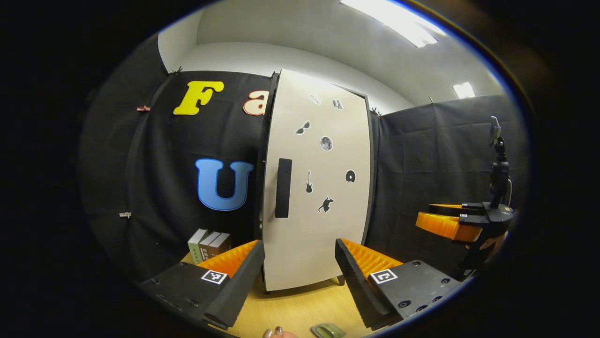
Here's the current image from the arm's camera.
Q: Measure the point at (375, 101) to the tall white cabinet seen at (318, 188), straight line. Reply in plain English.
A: Looks like 146.5 cm.
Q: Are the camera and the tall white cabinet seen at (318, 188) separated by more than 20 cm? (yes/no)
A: yes
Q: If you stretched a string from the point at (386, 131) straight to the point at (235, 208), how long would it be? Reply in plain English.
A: Estimated: 137.5 cm.
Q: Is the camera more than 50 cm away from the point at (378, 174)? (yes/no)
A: yes
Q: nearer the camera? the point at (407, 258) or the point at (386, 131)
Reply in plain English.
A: It's the point at (407, 258).
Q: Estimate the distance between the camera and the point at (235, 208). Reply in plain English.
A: 76.3 cm or so.
